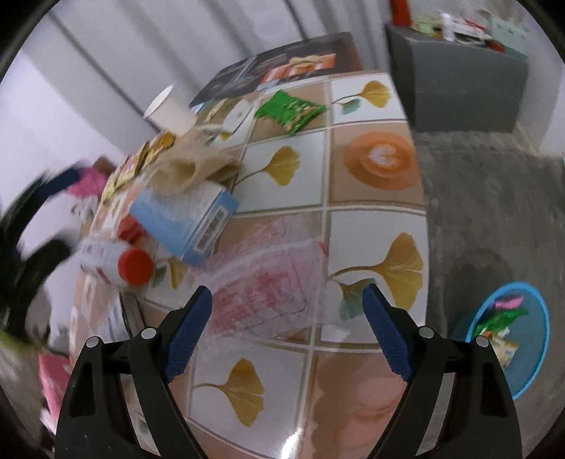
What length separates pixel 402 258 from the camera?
12.7cm

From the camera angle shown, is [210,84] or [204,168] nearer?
[204,168]

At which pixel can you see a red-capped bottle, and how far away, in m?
[134,266], 0.178 m

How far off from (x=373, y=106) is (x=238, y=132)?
0.168 m

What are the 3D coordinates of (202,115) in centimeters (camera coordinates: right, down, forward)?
(-13.0, -17.5, 27.2)

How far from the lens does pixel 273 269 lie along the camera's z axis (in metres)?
0.149

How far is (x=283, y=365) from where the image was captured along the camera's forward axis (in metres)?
0.120

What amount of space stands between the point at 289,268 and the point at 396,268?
0.072 m

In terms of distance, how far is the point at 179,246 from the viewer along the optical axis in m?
0.159

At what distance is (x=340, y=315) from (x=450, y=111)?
864 millimetres

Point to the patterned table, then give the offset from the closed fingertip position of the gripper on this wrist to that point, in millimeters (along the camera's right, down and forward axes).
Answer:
(349, 226), offset (41, -41, 16)

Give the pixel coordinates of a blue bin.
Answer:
(512, 336)

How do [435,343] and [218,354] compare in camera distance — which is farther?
[218,354]

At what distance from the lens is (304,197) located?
17.0 cm

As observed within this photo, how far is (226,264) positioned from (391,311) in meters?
0.127

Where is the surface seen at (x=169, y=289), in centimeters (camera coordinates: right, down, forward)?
(-11.8, 5.7, 18.7)

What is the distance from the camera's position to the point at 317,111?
20.7 cm

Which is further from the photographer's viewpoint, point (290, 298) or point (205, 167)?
point (205, 167)

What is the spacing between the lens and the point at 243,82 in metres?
0.487

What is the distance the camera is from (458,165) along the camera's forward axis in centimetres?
56.6
